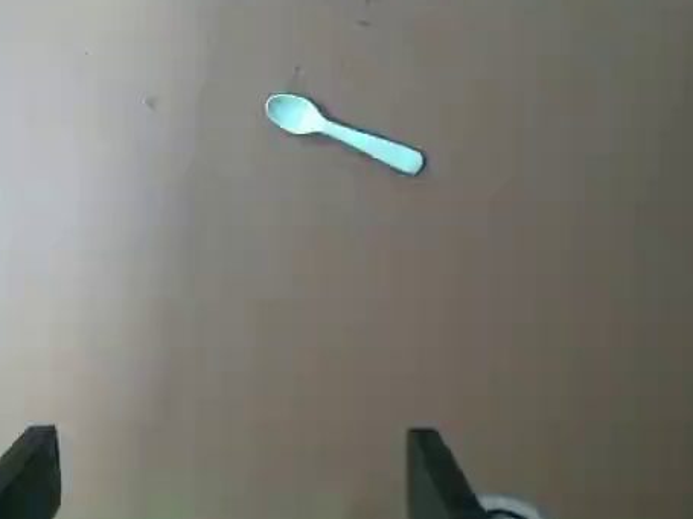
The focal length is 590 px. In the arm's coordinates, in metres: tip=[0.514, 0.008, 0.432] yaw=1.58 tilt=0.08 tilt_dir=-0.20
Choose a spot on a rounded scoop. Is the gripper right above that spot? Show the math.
Rounded scoop: pixel (293, 111)
Spot straight below the gripper: (269, 200)
Gap right in the image ≈ 0.023 m
Gap up in the image ≈ 0.085 m
Image right, in the arm's axes = (cos(yaw), sin(yaw)) = (cos(1.58), sin(1.58)) = (-0.009, 1.000)
Image up, in the arm's axes = (-sin(yaw), cos(yaw)) = (-1.000, -0.009)
Move = gap right * image right + gap up * image up = 0.023 * (-0.009, 1.000) + 0.085 * (-1.000, -0.009) = (-0.085, 0.022) m
Goal = tip + move = (0.514, 0.008) + (-0.085, 0.022) = (0.429, 0.030) m
Length of the move = sqrt((-0.085)^2 + 0.022^2) = 0.088 m
Lined up (within 0.02 m)? 0.088 >= 0.02, so no
